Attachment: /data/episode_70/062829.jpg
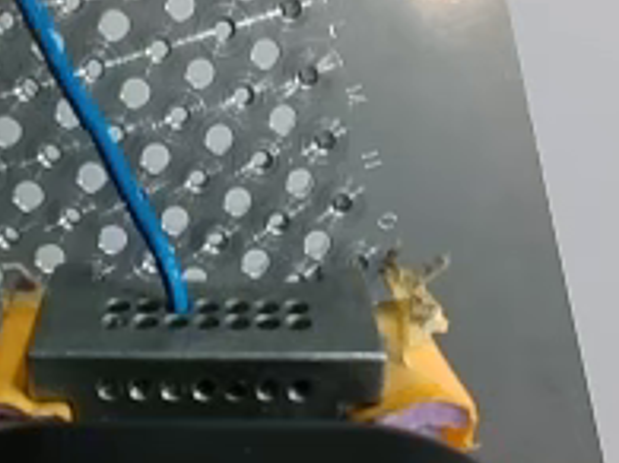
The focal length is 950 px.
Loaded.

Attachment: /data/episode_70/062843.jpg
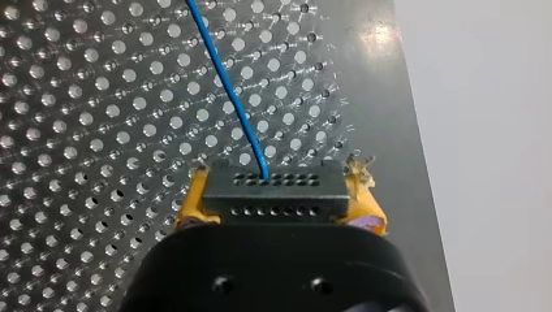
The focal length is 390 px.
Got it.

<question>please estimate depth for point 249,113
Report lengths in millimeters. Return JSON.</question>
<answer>{"result_mm": 288}</answer>
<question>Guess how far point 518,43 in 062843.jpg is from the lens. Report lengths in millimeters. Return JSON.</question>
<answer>{"result_mm": 293}</answer>
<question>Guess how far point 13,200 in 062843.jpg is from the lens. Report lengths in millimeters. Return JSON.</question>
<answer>{"result_mm": 293}</answer>
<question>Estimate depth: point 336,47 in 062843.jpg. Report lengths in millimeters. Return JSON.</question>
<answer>{"result_mm": 280}</answer>
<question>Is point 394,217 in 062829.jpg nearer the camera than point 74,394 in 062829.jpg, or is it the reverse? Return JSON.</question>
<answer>{"result": "point 74,394 in 062829.jpg"}</answer>
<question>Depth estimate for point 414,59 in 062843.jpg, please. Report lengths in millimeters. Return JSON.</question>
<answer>{"result_mm": 291}</answer>
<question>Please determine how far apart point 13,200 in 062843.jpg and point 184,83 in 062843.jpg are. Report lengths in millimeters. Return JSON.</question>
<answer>{"result_mm": 157}</answer>
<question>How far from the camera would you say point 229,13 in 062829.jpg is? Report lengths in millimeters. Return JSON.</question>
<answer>{"result_mm": 280}</answer>
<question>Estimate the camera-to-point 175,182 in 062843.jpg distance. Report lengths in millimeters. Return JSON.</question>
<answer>{"result_mm": 296}</answer>
